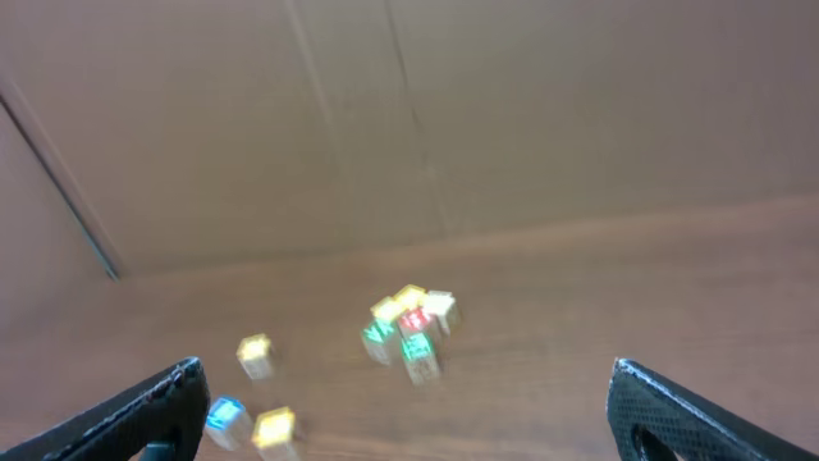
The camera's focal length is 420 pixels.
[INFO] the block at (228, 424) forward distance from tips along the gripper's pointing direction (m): 0.207
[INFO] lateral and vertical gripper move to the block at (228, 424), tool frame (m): left 0.171, down 0.261
